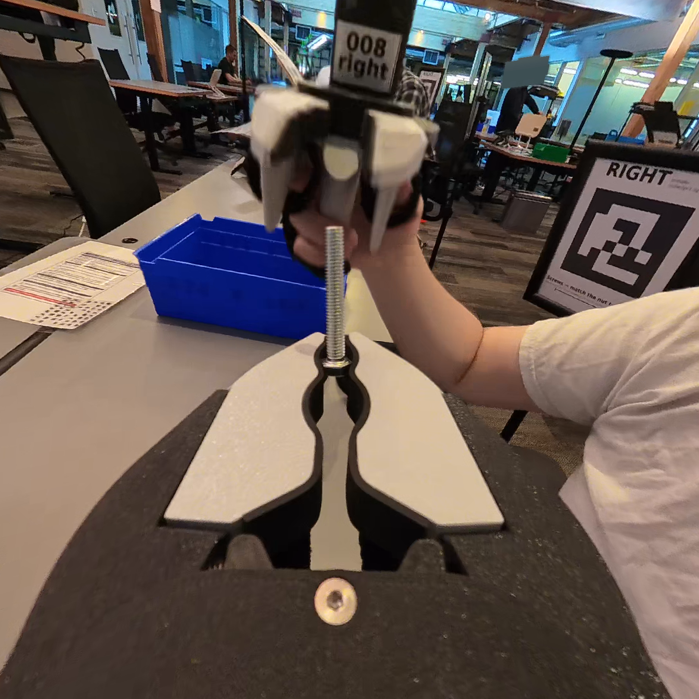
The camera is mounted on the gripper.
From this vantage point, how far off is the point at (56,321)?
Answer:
Around 0.48m.
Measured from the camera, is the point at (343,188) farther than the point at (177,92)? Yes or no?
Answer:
No.
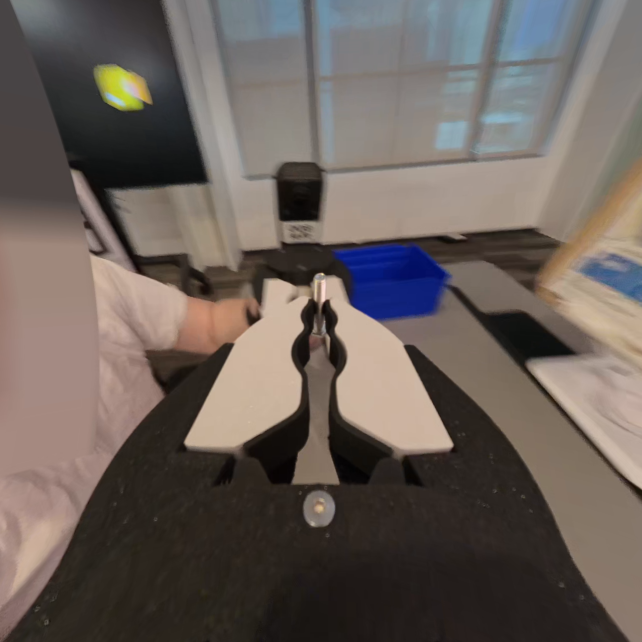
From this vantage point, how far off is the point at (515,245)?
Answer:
Around 2.79m.
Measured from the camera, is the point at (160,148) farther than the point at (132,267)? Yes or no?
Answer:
Yes.
